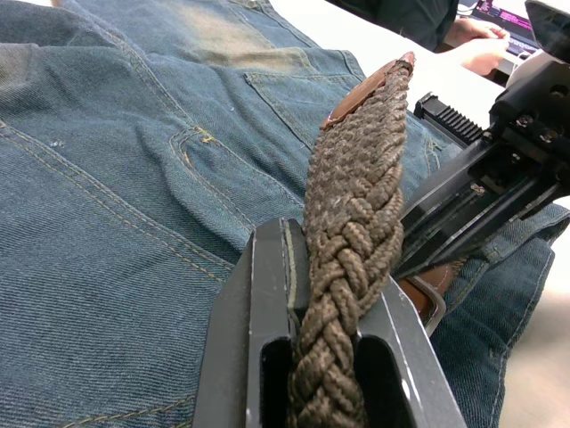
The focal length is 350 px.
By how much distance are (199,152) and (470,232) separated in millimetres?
173

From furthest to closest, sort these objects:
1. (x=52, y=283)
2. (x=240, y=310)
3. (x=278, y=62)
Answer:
(x=278, y=62) > (x=52, y=283) > (x=240, y=310)

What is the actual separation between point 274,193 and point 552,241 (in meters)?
0.204

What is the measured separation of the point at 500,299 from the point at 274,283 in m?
0.192

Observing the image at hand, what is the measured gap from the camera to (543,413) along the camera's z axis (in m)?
0.185

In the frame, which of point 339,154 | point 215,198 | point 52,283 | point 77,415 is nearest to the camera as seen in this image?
point 339,154

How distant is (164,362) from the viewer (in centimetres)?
14.0

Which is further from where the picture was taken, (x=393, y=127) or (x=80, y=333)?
(x=80, y=333)

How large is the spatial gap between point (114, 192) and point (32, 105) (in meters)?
0.088

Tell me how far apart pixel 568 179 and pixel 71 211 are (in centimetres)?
22.7

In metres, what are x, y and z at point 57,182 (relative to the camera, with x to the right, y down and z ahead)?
(-0.123, -0.016, 0.190)

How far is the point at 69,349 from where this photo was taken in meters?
0.135

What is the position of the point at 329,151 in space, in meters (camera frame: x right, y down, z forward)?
(0.011, -0.015, 0.088)

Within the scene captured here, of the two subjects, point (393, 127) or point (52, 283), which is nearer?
point (393, 127)

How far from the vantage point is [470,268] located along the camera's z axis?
20.7 centimetres

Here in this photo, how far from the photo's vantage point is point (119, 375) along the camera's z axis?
133mm

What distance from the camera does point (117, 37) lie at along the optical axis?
266 mm

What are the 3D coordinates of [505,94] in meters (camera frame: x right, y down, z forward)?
(0.095, -0.051, 0.149)

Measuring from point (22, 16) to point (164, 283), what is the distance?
0.809 ft

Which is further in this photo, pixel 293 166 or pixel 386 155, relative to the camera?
pixel 293 166

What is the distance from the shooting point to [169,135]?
0.241 m

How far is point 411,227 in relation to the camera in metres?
0.154

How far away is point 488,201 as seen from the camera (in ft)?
0.494
